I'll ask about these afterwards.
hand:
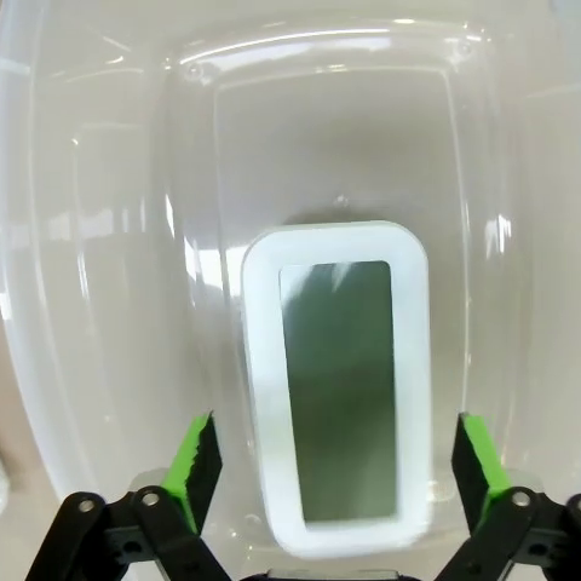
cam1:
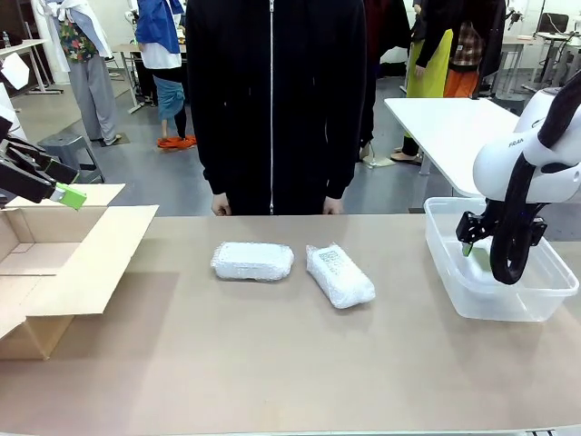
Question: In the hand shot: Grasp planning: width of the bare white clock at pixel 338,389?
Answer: About 7.0 centimeters

